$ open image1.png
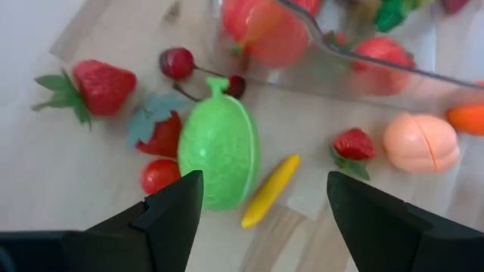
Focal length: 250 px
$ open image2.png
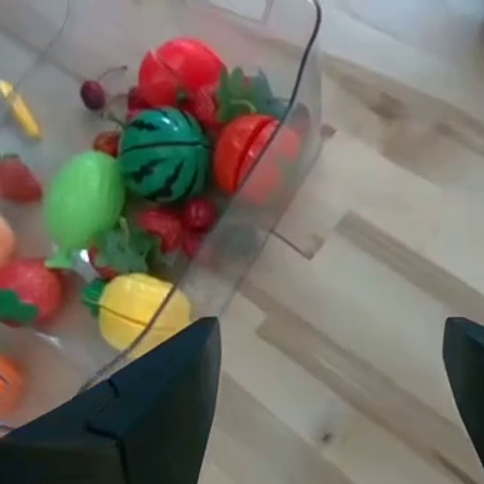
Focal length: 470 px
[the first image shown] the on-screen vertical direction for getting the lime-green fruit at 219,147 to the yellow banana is down
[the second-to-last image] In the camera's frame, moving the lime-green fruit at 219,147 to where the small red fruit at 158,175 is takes 37 mm to the left, 17 mm down and 9 mm forward.
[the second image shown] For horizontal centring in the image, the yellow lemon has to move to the right.
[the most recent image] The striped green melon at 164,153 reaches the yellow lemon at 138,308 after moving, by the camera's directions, 8 mm to the left, 92 mm down and 22 mm back.
